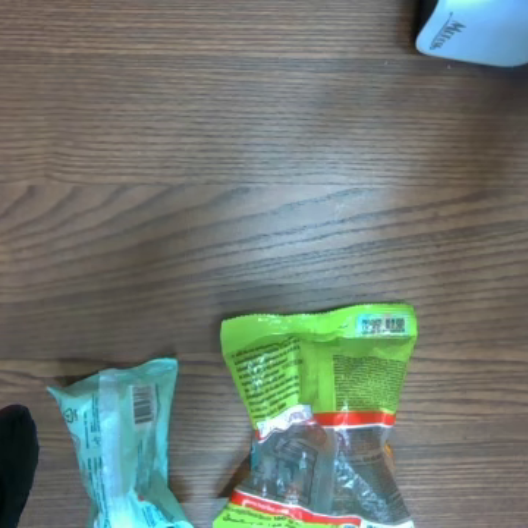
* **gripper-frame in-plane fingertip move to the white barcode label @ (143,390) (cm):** left by 9.2, then down by 14.4
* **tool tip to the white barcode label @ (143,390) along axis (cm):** 17.8
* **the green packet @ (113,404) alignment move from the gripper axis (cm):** left by 10.8, then down by 14.5
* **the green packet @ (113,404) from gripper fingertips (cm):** 24.6
